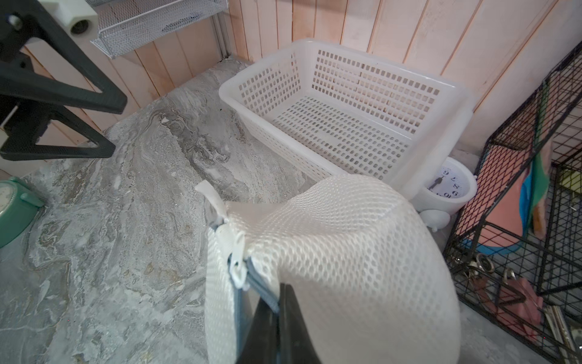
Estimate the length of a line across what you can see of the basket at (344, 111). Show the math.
Physical size ≈ 36.3 cm
Edge pixels: (230, 79), (448, 153)
Size in pixels = √((448 - 230)² + (153 - 79)²) = 230 px
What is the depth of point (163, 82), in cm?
64.2
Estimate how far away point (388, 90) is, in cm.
39.2
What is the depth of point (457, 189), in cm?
30.1
